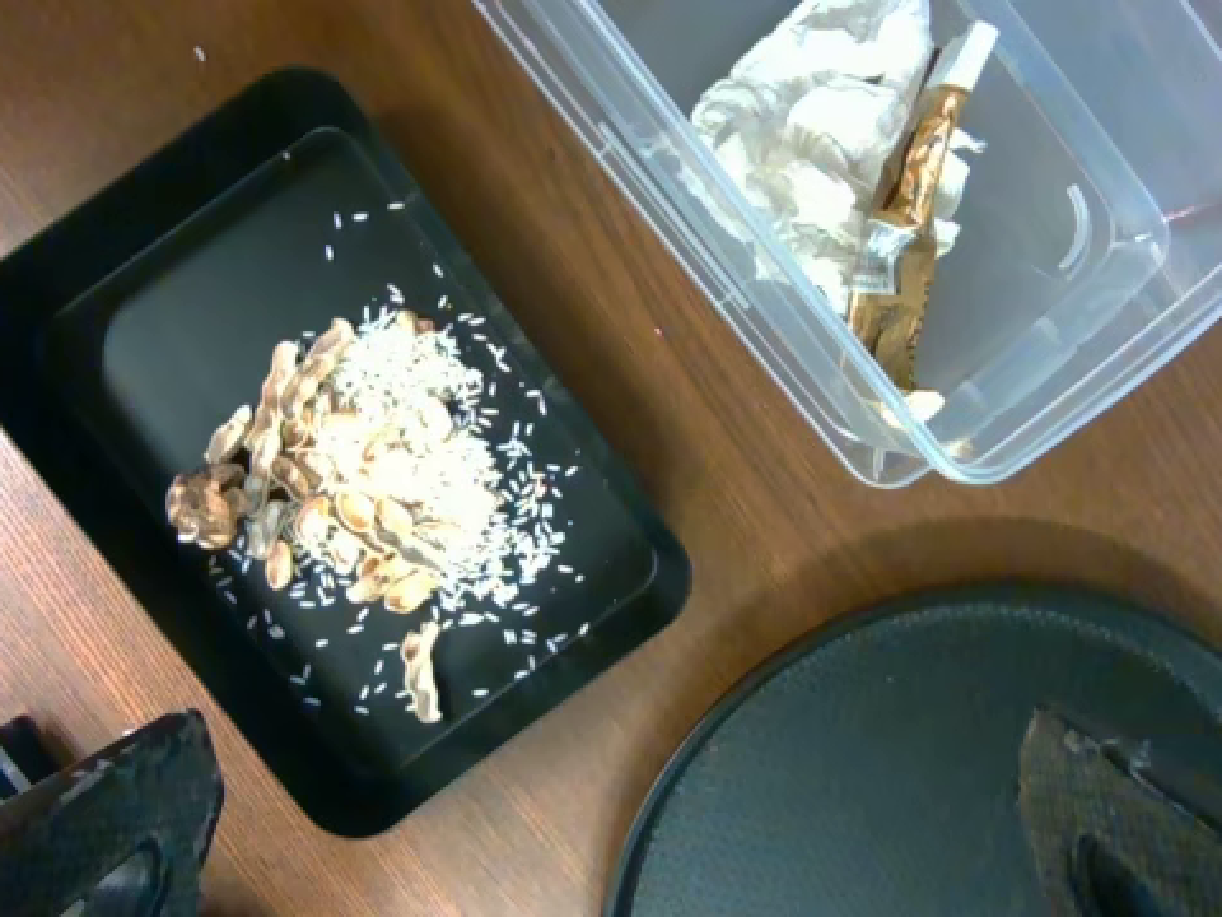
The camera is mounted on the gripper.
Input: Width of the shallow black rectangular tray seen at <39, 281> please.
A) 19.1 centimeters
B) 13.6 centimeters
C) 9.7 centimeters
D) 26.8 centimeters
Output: A) 19.1 centimeters
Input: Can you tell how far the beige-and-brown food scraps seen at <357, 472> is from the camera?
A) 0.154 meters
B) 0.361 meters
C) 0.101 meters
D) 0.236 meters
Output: B) 0.361 meters
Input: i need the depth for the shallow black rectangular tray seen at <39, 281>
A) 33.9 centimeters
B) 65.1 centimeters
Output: A) 33.9 centimeters
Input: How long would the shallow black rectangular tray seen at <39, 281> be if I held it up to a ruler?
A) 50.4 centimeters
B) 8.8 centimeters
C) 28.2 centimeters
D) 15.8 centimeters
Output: C) 28.2 centimeters
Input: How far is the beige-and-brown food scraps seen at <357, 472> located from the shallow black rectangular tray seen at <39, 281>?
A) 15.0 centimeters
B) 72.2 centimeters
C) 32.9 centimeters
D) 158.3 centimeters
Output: A) 15.0 centimeters
